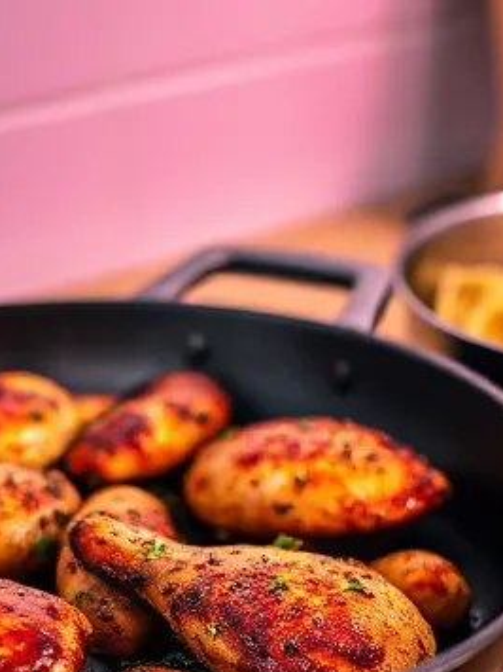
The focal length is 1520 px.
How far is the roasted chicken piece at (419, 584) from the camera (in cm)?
89.2
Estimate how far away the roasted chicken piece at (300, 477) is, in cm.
94.0
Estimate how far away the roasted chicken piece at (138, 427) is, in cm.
100.8
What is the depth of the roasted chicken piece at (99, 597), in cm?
85.1
